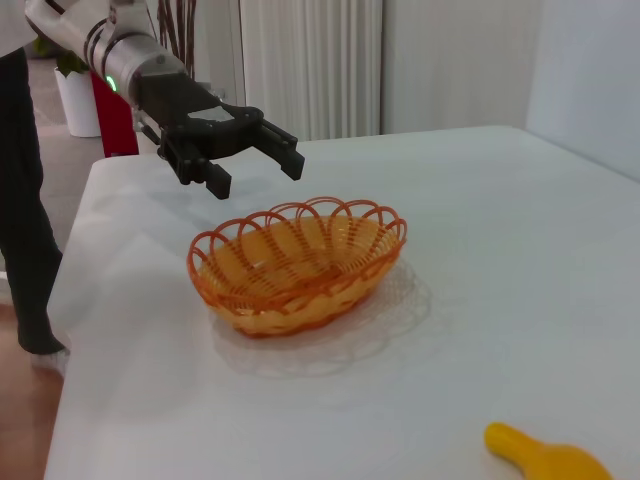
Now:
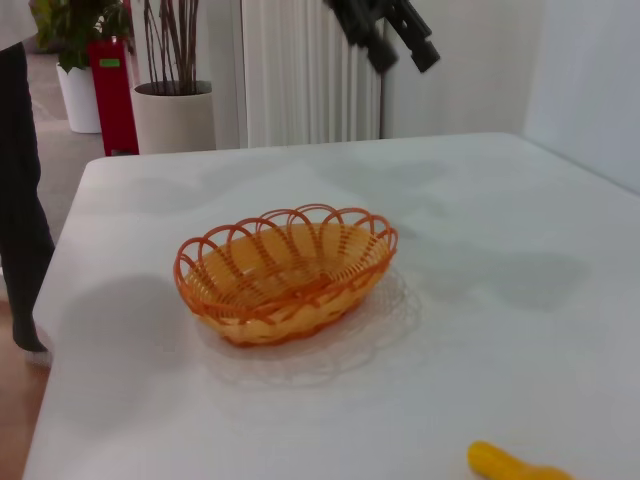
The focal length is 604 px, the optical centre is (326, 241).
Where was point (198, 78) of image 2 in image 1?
[197, 79]
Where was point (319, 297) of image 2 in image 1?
[332, 287]
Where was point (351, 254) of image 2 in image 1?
[360, 245]
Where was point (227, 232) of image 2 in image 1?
[237, 226]
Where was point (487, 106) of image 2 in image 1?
[488, 100]
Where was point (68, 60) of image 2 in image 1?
[66, 64]
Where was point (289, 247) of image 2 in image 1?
[298, 240]
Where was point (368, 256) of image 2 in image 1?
[377, 247]
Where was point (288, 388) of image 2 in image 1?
[303, 376]
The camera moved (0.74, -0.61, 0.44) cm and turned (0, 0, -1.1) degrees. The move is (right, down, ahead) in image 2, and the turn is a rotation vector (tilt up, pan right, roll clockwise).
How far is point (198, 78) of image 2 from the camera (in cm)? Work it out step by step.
Match in image 1: (197, 79)
Lens distortion: small
With the camera's turn undone = (197, 79) rotated by (0, 0, 1.1) degrees = (200, 77)
Disparity in x = 200 - 198 = 2 px, too small to triangulate
Depth by eye ~ 286.6 cm
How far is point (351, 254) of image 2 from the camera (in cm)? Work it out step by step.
Match in image 1: (360, 245)
Lens distortion: small
With the camera's turn undone = (360, 245) rotated by (0, 0, 1.1) degrees = (360, 246)
Disparity in x = 360 - 351 = 9 px, too small to triangulate
Depth by eye ~ 47.8 cm
